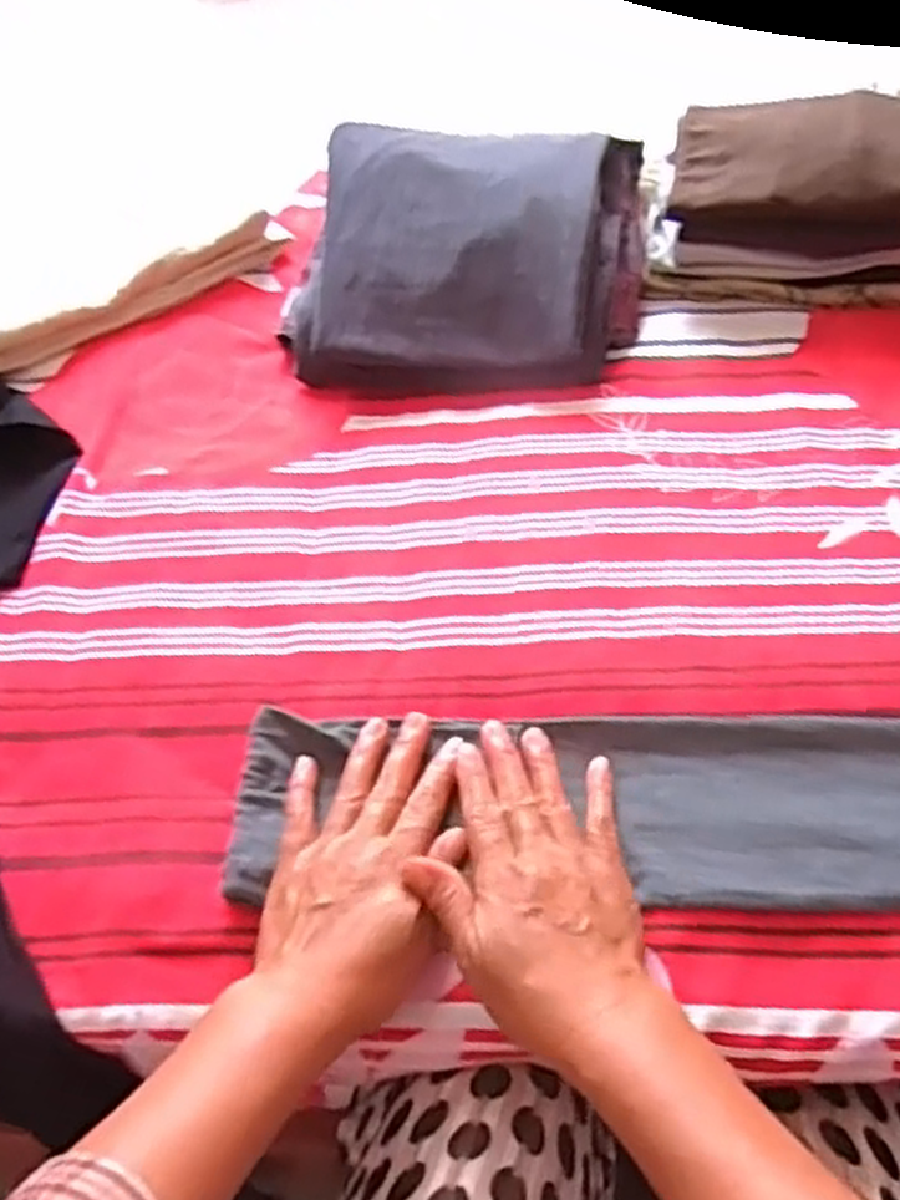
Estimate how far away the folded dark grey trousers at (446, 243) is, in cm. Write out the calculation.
Opposite edges: (307, 264), (642, 264)
True span ≈ 26.4 cm
Span in pixels = 642 - 307 = 335 px
Focal length ≈ 990 px
Depth = focal length * true span / span in pixels = 990 * 26.4 / 335 = 78.0 cm
